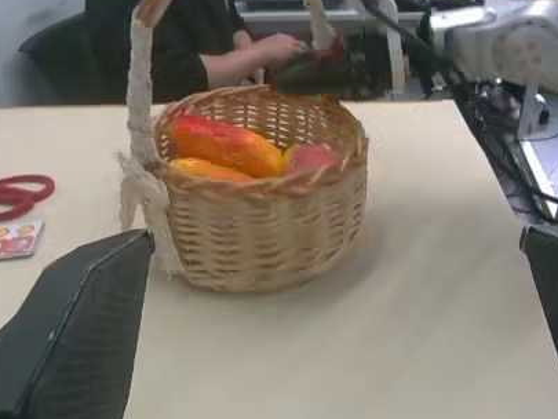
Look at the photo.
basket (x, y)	(262,225)
